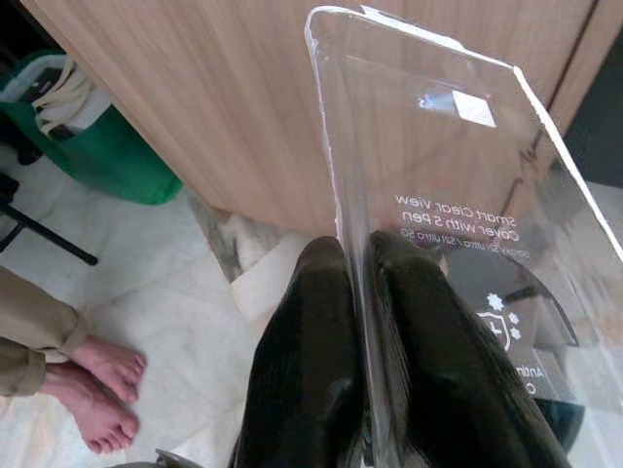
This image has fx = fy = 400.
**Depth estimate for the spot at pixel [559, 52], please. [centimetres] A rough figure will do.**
around 22 centimetres

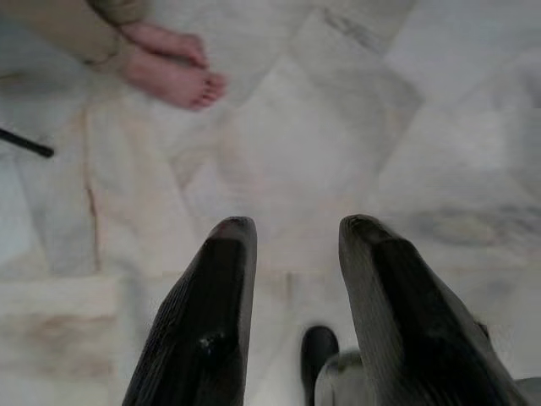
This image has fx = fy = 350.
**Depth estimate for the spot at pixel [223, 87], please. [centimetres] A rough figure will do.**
around 78 centimetres

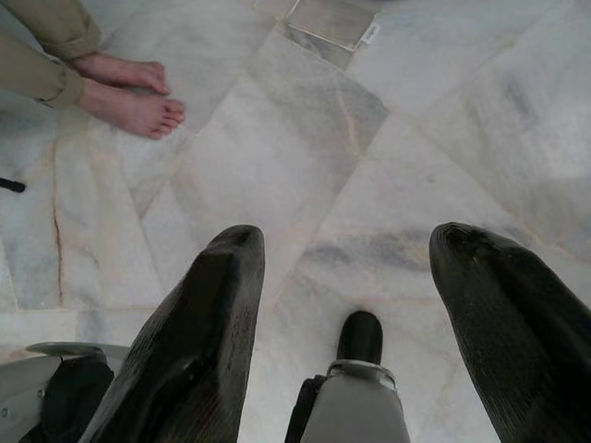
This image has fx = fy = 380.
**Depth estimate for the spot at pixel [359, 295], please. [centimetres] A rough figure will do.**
around 66 centimetres

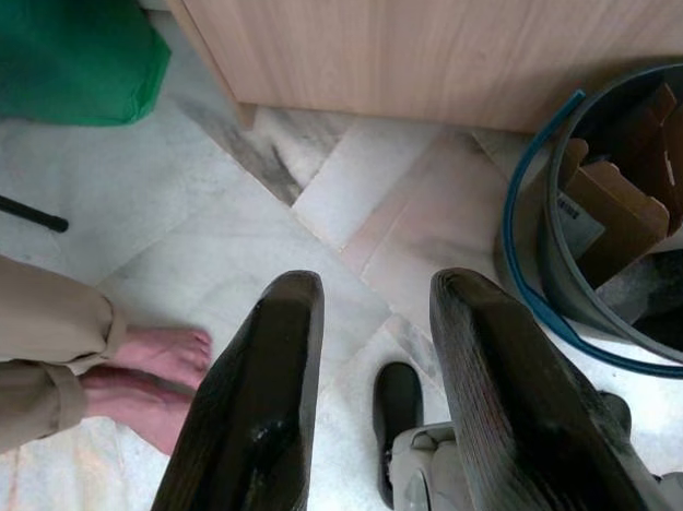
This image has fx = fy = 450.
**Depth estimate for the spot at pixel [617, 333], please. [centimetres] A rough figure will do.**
around 41 centimetres

